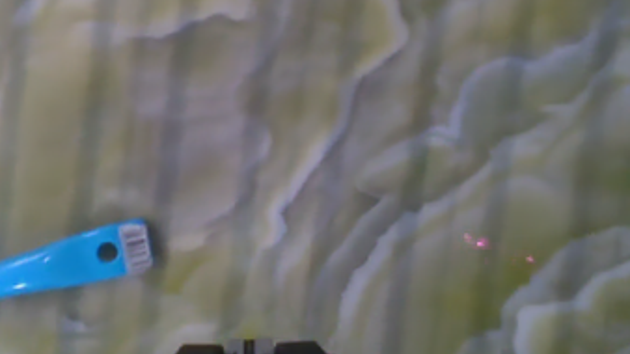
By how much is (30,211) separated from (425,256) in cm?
19.5

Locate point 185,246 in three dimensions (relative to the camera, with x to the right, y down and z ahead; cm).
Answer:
(-6.4, 3.4, 41.4)

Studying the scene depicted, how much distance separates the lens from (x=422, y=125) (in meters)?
0.408

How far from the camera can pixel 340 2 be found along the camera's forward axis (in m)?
0.401

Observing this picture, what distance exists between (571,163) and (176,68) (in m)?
0.195

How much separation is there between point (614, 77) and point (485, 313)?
0.422ft

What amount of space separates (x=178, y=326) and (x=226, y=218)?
59mm

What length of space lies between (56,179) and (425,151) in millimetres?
181

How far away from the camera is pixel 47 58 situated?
15.87 inches

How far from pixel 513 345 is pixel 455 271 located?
0.046 m

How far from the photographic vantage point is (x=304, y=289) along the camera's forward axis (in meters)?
0.418

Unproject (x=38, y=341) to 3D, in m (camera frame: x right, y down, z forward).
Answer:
(-0.138, 0.082, 0.419)

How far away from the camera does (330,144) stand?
0.409 meters

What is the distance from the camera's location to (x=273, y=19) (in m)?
0.401

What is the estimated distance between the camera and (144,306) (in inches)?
16.45

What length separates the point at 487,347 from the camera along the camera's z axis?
1.385ft

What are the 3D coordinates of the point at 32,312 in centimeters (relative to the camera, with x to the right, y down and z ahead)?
(-14.0, 6.7, 41.7)

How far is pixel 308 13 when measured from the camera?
40.1 centimetres
